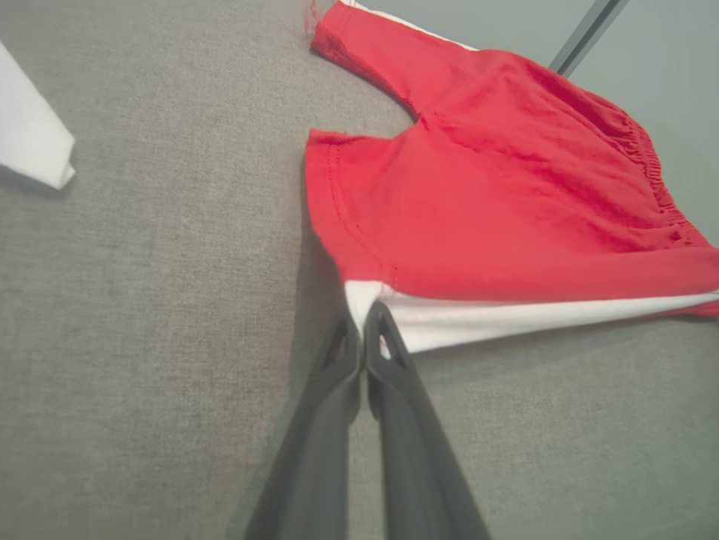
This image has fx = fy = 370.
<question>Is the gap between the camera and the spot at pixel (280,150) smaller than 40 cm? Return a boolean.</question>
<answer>true</answer>
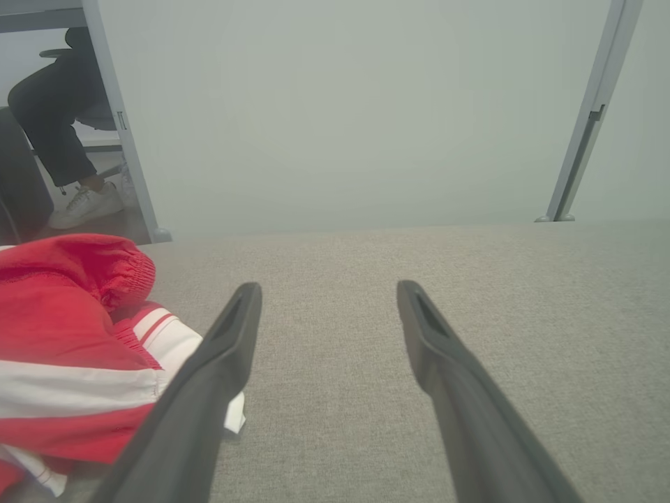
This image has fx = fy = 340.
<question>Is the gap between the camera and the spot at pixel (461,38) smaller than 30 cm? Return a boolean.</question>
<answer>false</answer>
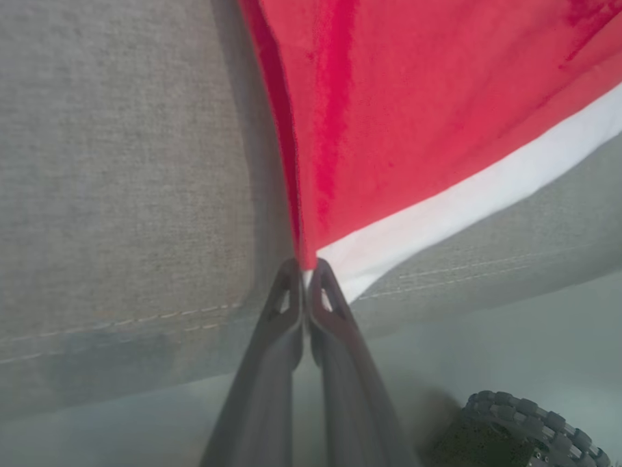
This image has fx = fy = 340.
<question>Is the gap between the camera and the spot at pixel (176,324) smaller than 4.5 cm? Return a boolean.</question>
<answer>false</answer>
